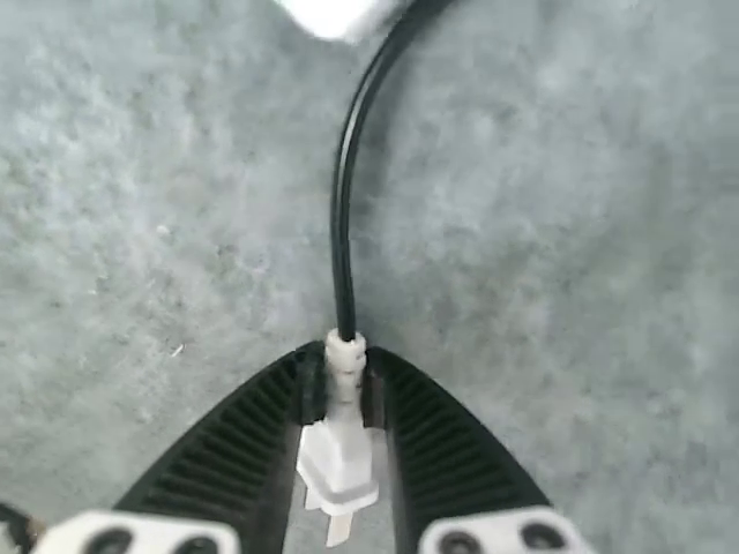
Query: From where this photo was taken, how far away is the surface at (x=75, y=458)?
Result: approximately 15.5 cm
Query: How far do you reckon the white two-prong plug @ (x=336, y=451) is from the surface at (x=234, y=165)?
Result: approximately 7.0 cm
Query: how far behind the surface at (x=649, y=62), depth-wise, is the white two-prong plug @ (x=336, y=451)?
Result: approximately 3.6 cm
Query: Measure how far the surface at (x=316, y=538) and the surface at (x=516, y=383) are from each other.
Result: approximately 8.6 cm
Query: What is the Euclidean distance between the surface at (x=606, y=238) and the surface at (x=75, y=458)?
Result: approximately 15.8 cm
Query: I'd like to know how much farther the surface at (x=316, y=538) is than the surface at (x=606, y=238) from where the camera is.
Result: approximately 5.8 cm
Query: The surface at (x=516, y=383): more than 20 cm from the lens or not? (yes/no)
Result: no
Query: Estimate how far from the lens the surface at (x=531, y=278) is.
Result: approximately 11.0 cm
